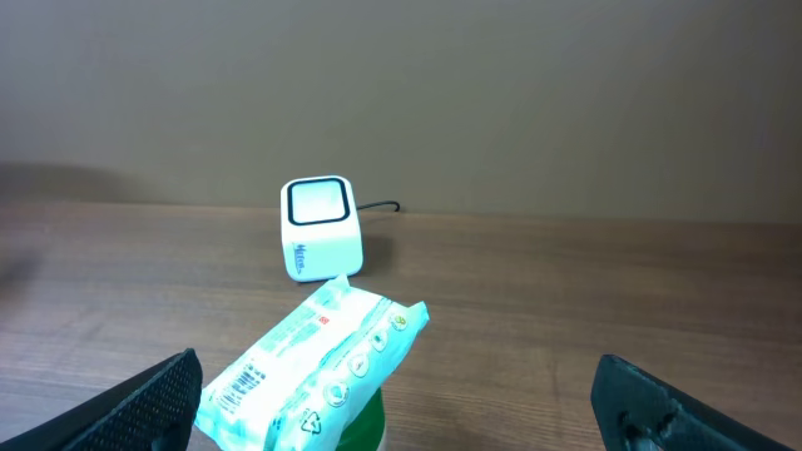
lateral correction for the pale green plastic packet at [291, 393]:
left by 4.9 cm
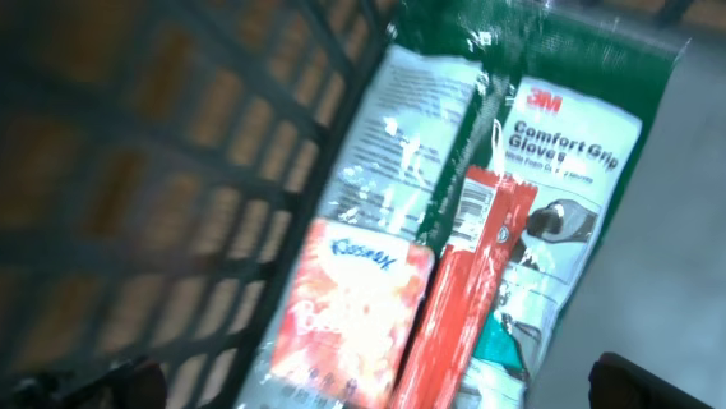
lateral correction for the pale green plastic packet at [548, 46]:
right by 7.9 cm
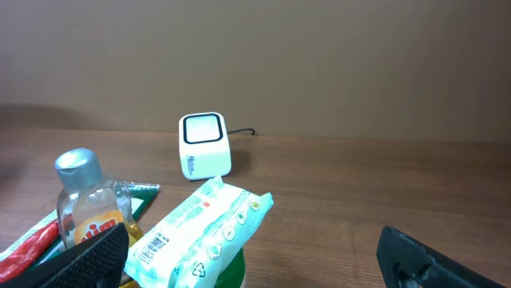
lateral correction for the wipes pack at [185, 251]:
left by 4.9 cm
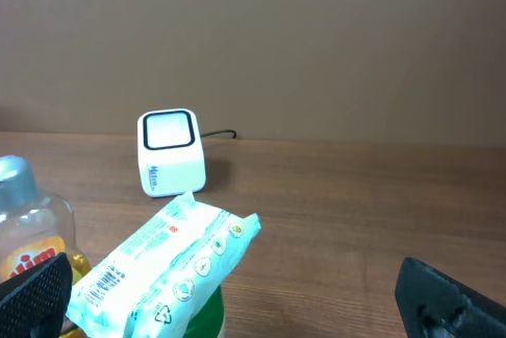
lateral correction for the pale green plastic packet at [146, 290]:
left by 4.8 cm
